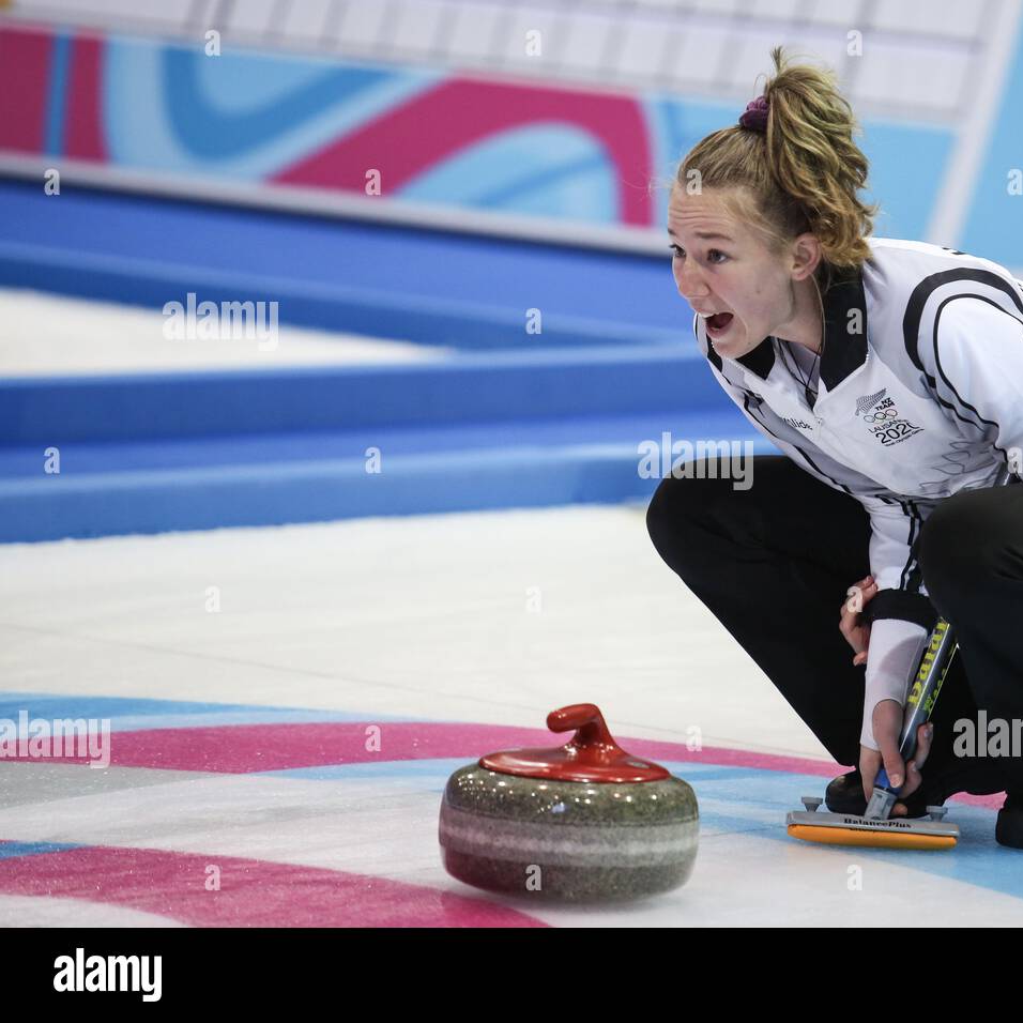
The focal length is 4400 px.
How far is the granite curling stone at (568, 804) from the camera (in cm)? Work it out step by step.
Edge pixels: (439, 805), (699, 807)
Actual size ~ 26.6 cm
Size in pixels = sqrt((699 - 439)**2 + (807 - 805)**2) = 260 px
Distance from the camera = focal length * actual size / size in pixels = 4400 * 26.6 / 260 = 450.2 cm
